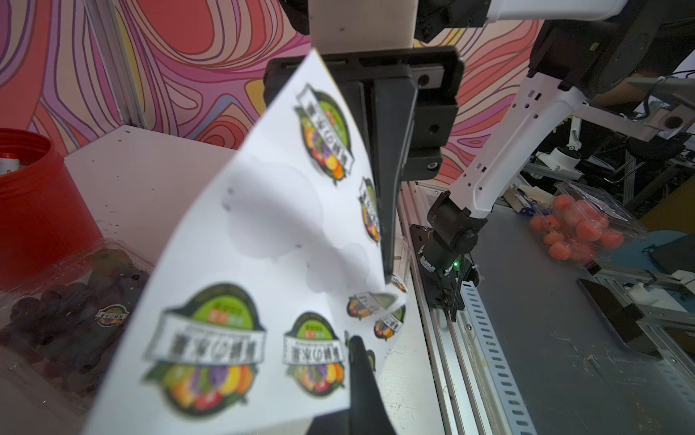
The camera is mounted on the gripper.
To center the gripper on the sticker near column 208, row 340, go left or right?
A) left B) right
A
